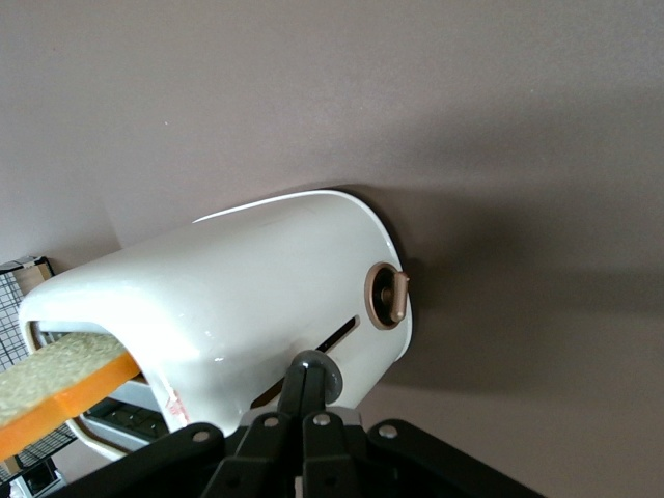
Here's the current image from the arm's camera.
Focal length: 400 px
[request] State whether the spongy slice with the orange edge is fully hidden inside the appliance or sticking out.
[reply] Sticking out.
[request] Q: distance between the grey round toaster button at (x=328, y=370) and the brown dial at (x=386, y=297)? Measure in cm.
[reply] 8.7
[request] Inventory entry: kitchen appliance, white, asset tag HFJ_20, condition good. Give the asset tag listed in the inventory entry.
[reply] The asset tag is HFJ_20.
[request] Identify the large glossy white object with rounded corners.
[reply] It is a toaster.
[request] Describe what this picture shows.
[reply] A black gripper reaches toward a glossy white toaster on a plain greyish surface, with a spongy slice with an orange edge at the toaster's top and part of a black wire rack at the left.
